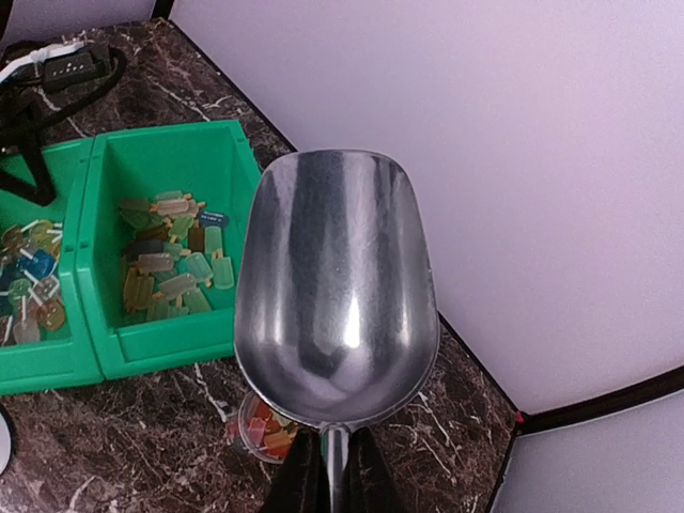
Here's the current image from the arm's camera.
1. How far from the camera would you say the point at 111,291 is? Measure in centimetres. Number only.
20.0
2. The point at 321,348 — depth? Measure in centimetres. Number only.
9.4
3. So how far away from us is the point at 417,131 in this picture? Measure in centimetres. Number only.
51.4
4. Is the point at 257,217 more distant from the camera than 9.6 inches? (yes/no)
no
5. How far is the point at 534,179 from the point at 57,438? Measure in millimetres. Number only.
646
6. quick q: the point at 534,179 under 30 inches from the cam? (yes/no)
yes
